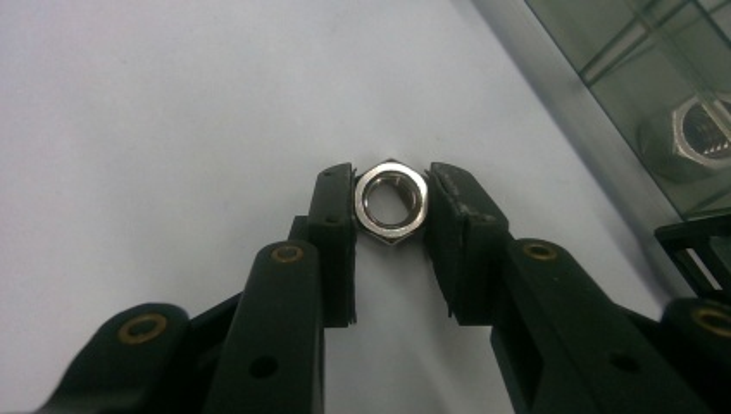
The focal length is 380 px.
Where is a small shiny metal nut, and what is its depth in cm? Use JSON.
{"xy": [392, 175], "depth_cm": 9.6}
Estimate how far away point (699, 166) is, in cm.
8.9
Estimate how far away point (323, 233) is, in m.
0.076
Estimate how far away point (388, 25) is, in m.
0.119
